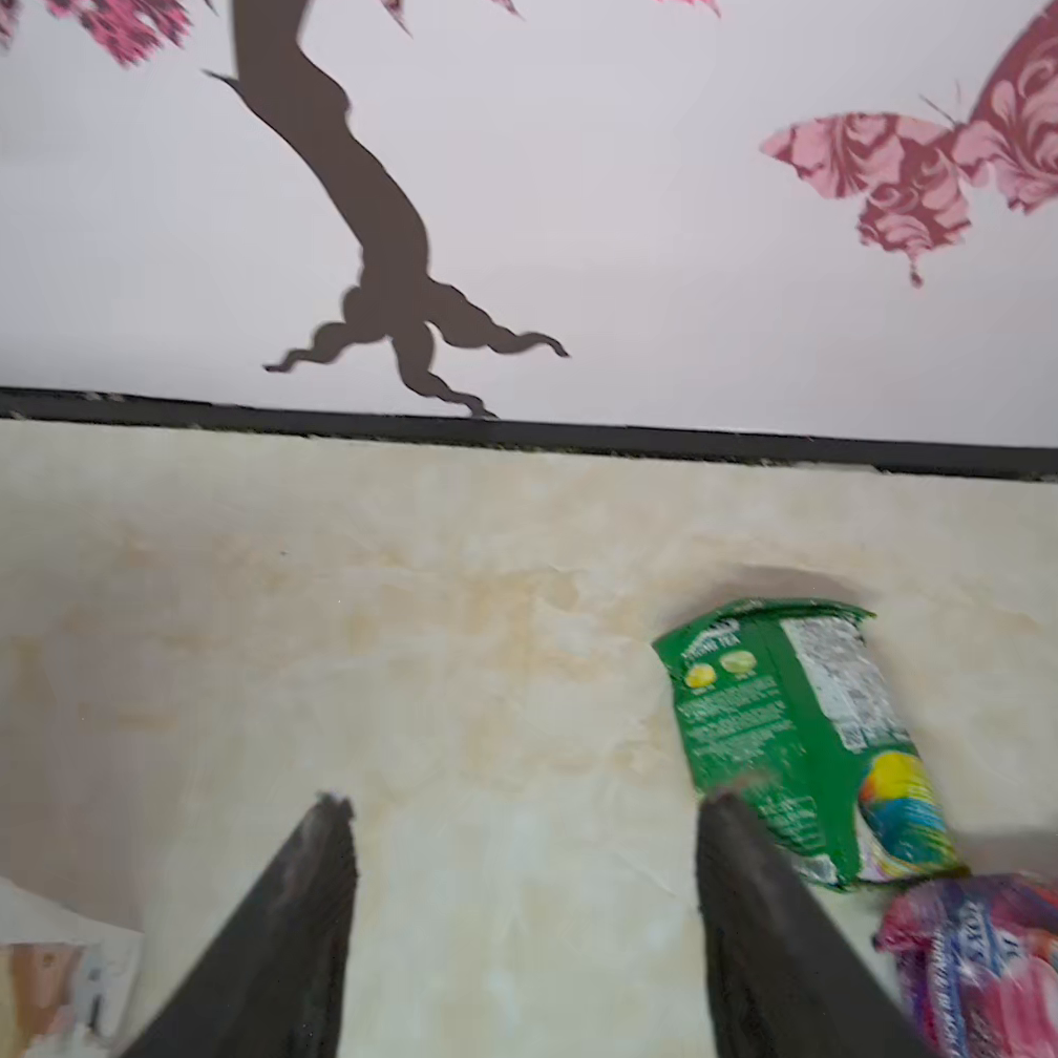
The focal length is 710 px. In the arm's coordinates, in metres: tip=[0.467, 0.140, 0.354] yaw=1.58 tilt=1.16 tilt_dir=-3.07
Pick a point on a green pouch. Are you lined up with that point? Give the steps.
Green pouch: at (796, 736)
Where the gripper would land, going straight down: (605, 1001)
Gap right in the picture ≈ 0.108 m
Gap up in the picture ≈ 0.103 m
Picture right, in the arm's axes = (cos(yaw), sin(yaw)) = (cos(1.58), sin(1.58)) = (-0.009, 1.000)
Picture up, in the arm's axes = (-sin(yaw), cos(yaw)) = (-1.000, -0.009)
Move = gap right × picture right + gap up × picture up = 0.108 × (-0.009, 1.000) + 0.103 × (-1.000, -0.009) = (-0.104, 0.107) m
Goal = tip + move = (0.467, 0.140) + (-0.104, 0.107) = (0.363, 0.247) m
Length of the move = √((-0.104)² + 0.107²) = 0.149 m
Lined up (within 0.02 m)? 0.149 ≥ 0.02, so no
